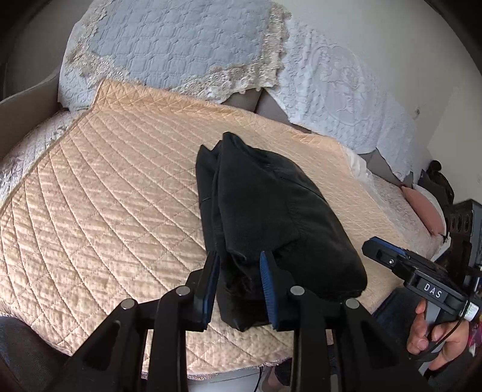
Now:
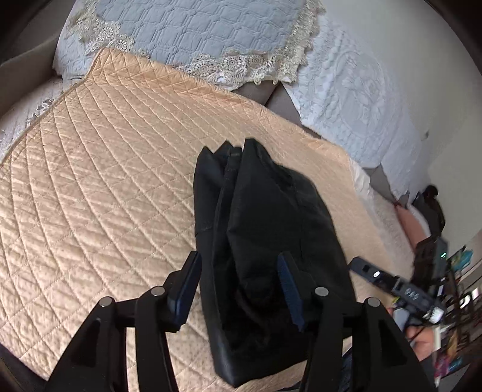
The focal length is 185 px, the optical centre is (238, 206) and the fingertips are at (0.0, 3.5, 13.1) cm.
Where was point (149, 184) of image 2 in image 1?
[159, 177]
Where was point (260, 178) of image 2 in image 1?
[240, 162]
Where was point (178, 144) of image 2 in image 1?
[180, 149]
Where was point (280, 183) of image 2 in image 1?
[259, 163]
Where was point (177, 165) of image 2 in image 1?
[181, 163]
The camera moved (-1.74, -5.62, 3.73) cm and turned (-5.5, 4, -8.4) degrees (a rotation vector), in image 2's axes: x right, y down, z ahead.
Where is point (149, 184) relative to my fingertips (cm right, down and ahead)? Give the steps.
In image 1: (159, 177)
Lens distortion: small
With the camera's turn undone = (159, 177) rotated by (5.5, -4, 8.4) degrees = (148, 144)
Disparity in y = 144 - 184 = -40 px
Pixels from centre = 144 - 206 = -62 px
Depth = (focal length × move down - pixels from centre × move ahead) / disparity = (185 × (-5.62) - (-62) × 3.73) / (-40) = (-1039.7 - (-231.26)) / (-40) = -808.44 / (-40) = 20.2 cm
Right of the camera ≈ -10.6 cm
Down from the camera ≈ -2.6 cm
Offset = (right, down, depth) - fingertips = (-10.6, -2.6, 20.2) - (0.0, 3.5, 13.1) = (-10.6, -6.1, 7.1) cm
Is that point where the fingertips would close? no
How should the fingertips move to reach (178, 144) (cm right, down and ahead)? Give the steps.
In image 1: (180, 149)
Lens distortion: small
With the camera's turn undone = (180, 149) rotated by (5.5, -4, 8.4) degrees = (174, 118)
Disparity in y = 118 - 144 = -26 px
Pixels from centre = 118 - 206 = -88 px
Depth = (focal length × move down - pixels from centre × move ahead) / disparity = (185 × (-5.62) - (-88) × 3.73) / (-26) = (-1039.7 - (-328.24)) / (-26) = -711.46 / (-26) = 27.4 cm
Right of the camera ≈ -9.6 cm
Down from the camera ≈ -10.0 cm
Offset = (right, down, depth) - fingertips = (-9.6, -10.0, 27.4) - (0.0, 3.5, 13.1) = (-9.6, -13.5, 14.3) cm
Is that point where the fingertips would close? no
